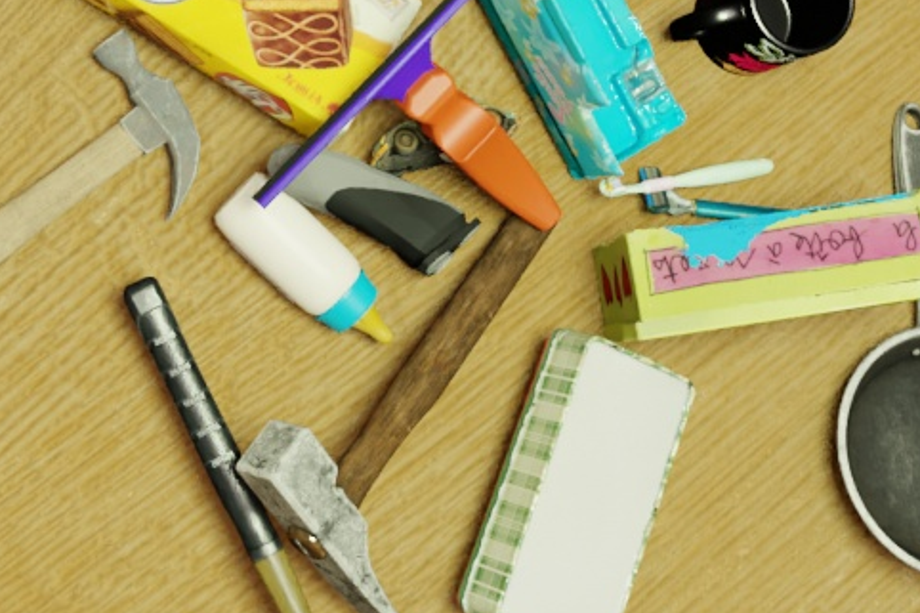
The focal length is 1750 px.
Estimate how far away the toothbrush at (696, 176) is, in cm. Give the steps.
Edge pixels: (597, 190), (773, 166)
True span across the view ≈ 12.8 cm
Apparent span = √((773 - 597)² + (190 - 166)²) = 178 px
Depth = focal length · true span / apparent span = 1750 · 12.8 / 178 = 125.8 cm
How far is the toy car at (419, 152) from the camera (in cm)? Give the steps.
Edge pixels: (368, 158), (517, 118)
True span across the view ≈ 10.7 cm
Apparent span = √((517 - 368)² + (158 - 118)²) = 154 px
Depth = focal length · true span / apparent span = 1750 · 10.7 / 154 = 121.6 cm
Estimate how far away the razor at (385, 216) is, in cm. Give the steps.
Edge pixels: (277, 147), (457, 250)
True span across the view ≈ 13.9 cm
Apparent span = √((457 - 277)² + (250 - 147)²) = 207 px
Depth = focal length · true span / apparent span = 1750 · 13.9 / 207 = 117.5 cm
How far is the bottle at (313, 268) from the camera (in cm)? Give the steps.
Edge pixels: (232, 195), (388, 342)
True span across the view ≈ 14.4 cm
Apparent span = √((388 - 232)² + (342 - 195)²) = 214 px
Depth = focal length · true span / apparent span = 1750 · 14.4 / 214 = 117.8 cm
